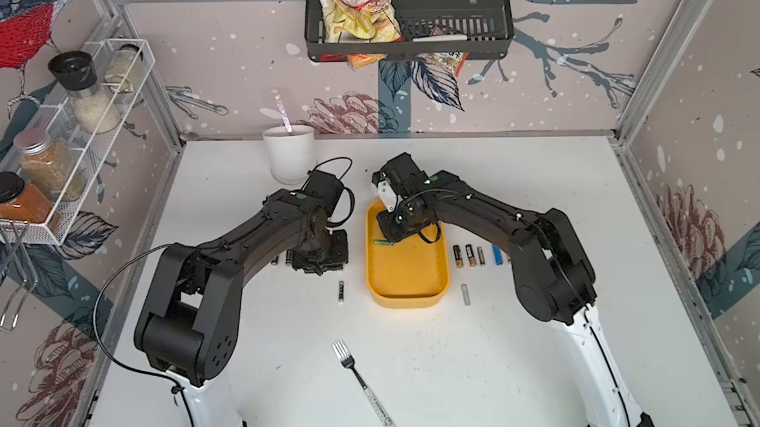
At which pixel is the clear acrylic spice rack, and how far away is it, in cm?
(91, 94), 77.1 cm
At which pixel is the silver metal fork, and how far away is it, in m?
(344, 356), 0.869 m
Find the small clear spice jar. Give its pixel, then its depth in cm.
(125, 61), 88.4 cm
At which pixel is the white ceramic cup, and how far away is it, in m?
(290, 155), 1.082 m
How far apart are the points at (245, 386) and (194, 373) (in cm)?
41.5
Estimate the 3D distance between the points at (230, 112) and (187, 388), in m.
0.829
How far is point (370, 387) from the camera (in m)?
0.832
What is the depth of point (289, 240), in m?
0.641
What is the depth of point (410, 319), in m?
0.916
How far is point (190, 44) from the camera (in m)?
1.084
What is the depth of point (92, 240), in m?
0.937
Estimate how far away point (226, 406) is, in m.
0.606
